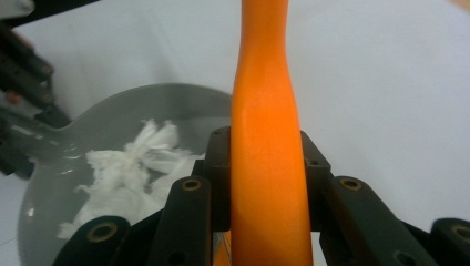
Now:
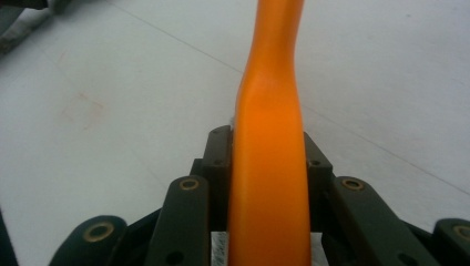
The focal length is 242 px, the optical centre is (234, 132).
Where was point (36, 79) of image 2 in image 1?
hidden
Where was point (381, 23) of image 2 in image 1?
out of view
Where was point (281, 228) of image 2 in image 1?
moved
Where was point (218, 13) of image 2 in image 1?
out of view
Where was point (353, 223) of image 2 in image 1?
on the gripper
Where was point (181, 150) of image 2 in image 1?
out of view
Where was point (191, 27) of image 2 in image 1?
out of view
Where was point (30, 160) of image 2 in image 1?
out of view
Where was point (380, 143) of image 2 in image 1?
out of view
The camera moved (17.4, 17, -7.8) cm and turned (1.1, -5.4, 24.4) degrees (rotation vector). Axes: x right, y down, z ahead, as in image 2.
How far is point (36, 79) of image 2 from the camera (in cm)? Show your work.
Match in image 1: hidden, so can't triangulate
Depth by eye ≈ 25.9 cm
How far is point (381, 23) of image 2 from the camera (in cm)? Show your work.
Match in image 1: out of view, so can't triangulate
Depth by eye ≈ 14.8 cm
